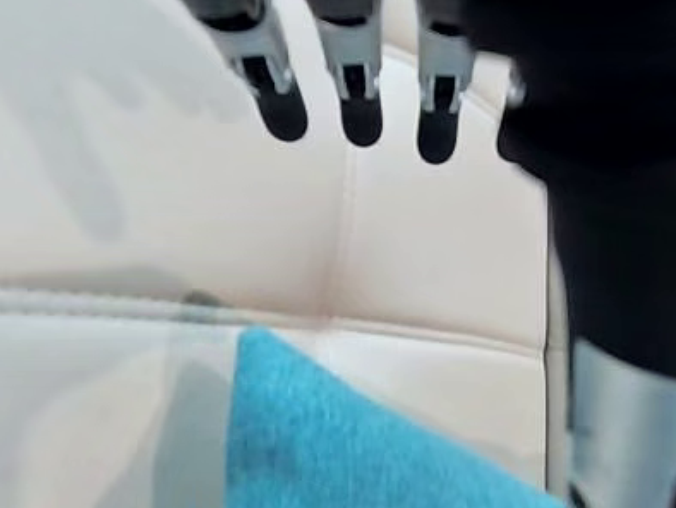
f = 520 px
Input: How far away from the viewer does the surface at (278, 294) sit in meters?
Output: ~0.257 metres
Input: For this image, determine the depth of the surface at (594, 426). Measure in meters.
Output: ~0.057 metres
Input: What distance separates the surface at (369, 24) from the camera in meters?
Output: ~0.154 metres
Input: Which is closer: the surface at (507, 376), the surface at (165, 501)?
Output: the surface at (165, 501)
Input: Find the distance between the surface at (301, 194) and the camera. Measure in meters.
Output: ~0.275 metres
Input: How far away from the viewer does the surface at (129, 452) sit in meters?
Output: ~0.202 metres
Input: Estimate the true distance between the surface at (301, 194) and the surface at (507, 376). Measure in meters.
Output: ~0.205 metres
